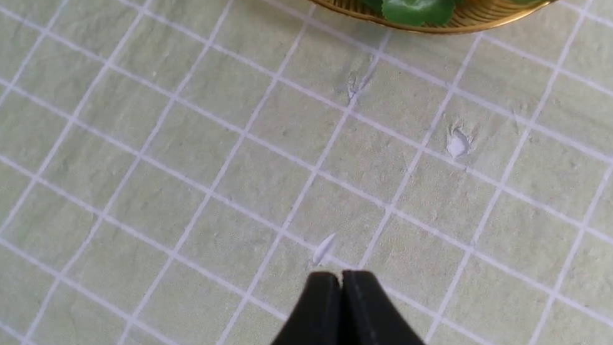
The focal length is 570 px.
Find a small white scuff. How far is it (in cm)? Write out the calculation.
Position in the image: (327, 244)
Endpoints: (312, 266), (334, 233)
Apparent span = sqrt((334 - 312)^2 + (266 - 233)^2) = 40 px
Physical span: about 2.2 cm
Depth = focal length * physical span / apparent span = 570 * 2.2 / 40 = 31.4 cm
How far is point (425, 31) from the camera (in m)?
0.311
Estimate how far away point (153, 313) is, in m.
0.312
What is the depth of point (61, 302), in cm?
31.6
